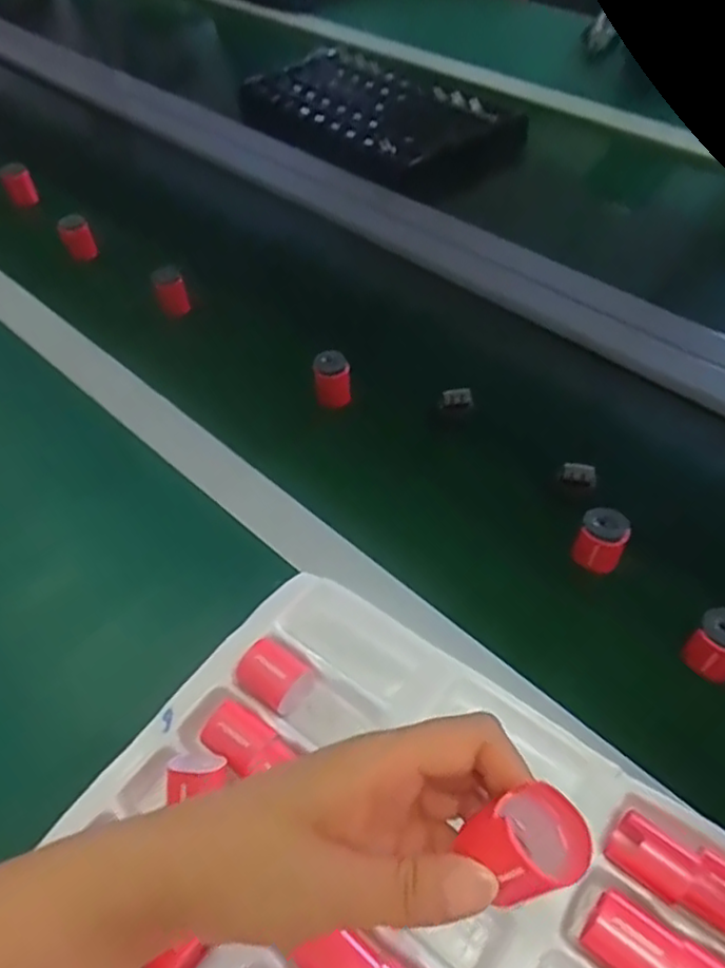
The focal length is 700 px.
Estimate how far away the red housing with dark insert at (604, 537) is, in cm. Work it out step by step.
Opposite edges: (614, 509), (589, 572)
Real size ≈ 4.6 cm
Size in pixels = √((614 − 589)² + (572 − 509)²) = 68 px
Distance = focal length × real size ÷ size in pixels = 700 × 4.6 ÷ 68 = 47.4 cm
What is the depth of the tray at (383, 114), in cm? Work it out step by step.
Opposite edges: (248, 78), (497, 166)
Real size ≈ 35.6 cm
Size in pixels = √((497 − 248)² + (166 − 78)²) = 264 px
Distance = focal length × real size ÷ size in pixels = 700 × 35.6 ÷ 264 = 94.4 cm
